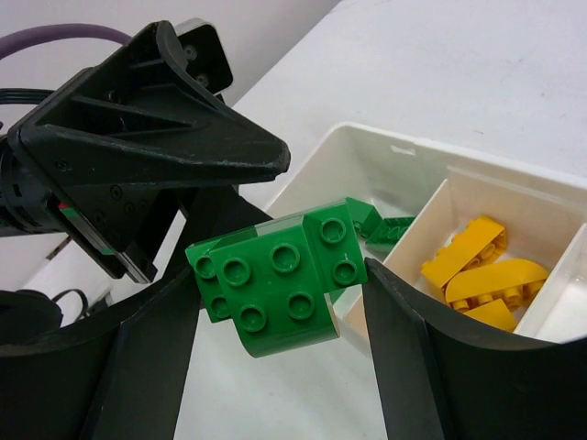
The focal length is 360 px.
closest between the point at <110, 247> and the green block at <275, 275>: the green block at <275, 275>
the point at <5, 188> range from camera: 17.0 cm
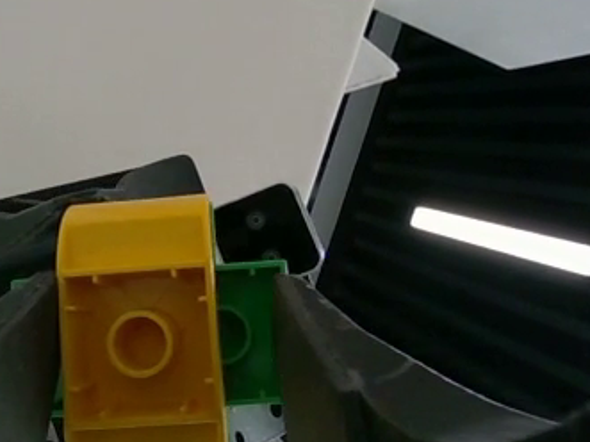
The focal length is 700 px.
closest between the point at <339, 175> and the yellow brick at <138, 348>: the yellow brick at <138, 348>
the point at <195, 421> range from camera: 13.9 cm
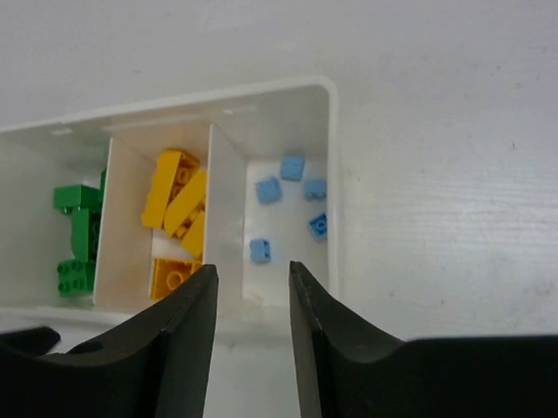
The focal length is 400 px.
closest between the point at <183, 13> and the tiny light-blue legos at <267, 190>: the tiny light-blue legos at <267, 190>
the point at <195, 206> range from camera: 29.4 cm
